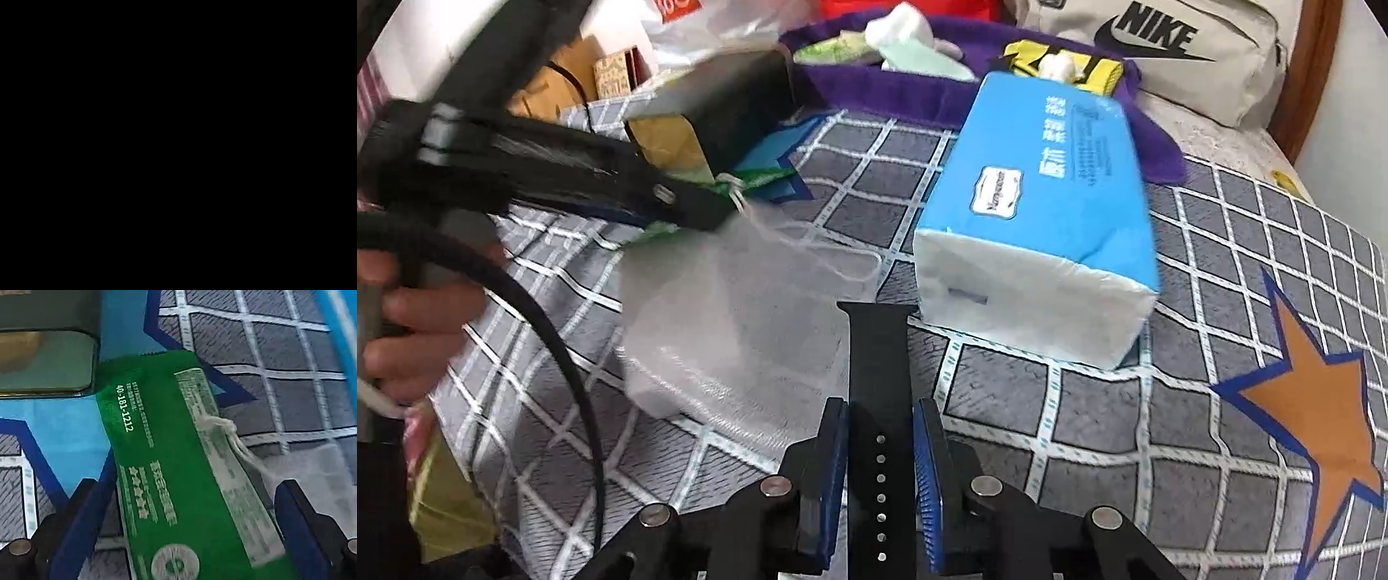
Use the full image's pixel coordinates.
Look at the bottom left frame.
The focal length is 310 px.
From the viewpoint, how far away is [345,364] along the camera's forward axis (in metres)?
0.19

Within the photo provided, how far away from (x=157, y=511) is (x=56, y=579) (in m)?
0.05

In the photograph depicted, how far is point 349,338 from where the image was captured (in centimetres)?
18.1

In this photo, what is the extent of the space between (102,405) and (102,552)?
0.07 meters

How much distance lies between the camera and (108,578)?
0.12 meters

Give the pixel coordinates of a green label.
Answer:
(194, 483)

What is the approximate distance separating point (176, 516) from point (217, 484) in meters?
0.02

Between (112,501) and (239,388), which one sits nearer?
(112,501)

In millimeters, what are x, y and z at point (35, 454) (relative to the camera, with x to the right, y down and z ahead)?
(-65, 10, 133)

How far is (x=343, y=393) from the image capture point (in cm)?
19.0

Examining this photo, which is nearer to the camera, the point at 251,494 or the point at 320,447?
the point at 251,494

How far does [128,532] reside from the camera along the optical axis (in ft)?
0.37

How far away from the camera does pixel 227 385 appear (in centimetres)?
16.2

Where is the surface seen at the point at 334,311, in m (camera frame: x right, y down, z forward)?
(0.112, -0.087, 0.191)

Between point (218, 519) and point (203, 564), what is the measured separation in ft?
0.06

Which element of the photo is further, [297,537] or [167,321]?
[167,321]

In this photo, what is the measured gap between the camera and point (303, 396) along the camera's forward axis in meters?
0.18

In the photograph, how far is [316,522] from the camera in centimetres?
8.7
